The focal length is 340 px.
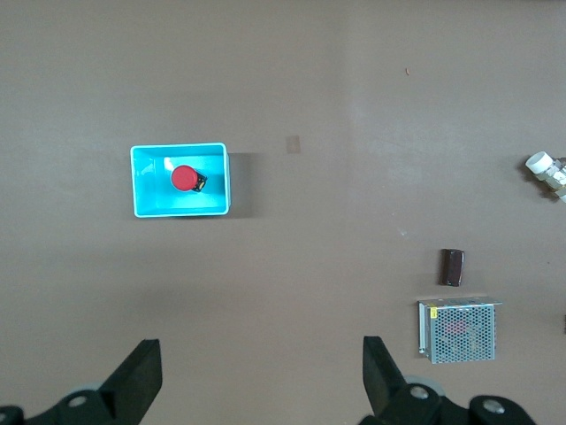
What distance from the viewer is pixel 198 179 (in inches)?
20.93

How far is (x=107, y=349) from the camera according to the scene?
618 millimetres

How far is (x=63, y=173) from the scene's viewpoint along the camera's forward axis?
587 mm

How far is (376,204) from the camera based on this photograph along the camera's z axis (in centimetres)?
59.8

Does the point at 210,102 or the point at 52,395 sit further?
the point at 52,395

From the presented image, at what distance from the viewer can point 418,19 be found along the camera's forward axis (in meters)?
0.57

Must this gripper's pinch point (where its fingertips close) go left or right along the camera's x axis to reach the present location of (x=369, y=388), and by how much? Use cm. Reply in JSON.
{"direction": "right", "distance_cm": 4.4}

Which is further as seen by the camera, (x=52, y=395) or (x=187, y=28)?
(x=52, y=395)

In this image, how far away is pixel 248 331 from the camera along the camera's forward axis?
0.62 m

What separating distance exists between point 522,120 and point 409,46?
0.23m

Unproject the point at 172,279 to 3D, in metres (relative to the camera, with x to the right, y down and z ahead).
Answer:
(-0.200, 0.112, 0.607)

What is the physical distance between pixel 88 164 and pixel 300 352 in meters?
0.50

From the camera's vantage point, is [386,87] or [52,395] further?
[52,395]

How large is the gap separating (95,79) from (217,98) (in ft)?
0.68

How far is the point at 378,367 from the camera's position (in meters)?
0.12

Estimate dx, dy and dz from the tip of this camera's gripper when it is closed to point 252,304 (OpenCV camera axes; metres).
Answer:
(-0.049, 0.094, 0.448)

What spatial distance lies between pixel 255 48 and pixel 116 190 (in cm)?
33.9

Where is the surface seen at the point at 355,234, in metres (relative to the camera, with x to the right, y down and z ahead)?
(0.122, 0.031, 0.602)

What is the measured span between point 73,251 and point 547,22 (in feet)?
2.95

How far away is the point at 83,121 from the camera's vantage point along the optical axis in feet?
1.90

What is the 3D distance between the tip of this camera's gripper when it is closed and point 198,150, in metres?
0.45

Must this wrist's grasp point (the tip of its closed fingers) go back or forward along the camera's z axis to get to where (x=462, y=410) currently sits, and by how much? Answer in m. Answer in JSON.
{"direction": "back", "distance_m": 0.061}

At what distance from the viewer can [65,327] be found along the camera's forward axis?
2.011 ft

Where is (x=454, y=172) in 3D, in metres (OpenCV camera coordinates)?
(0.293, -0.077, 0.593)

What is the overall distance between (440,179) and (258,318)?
1.325 feet
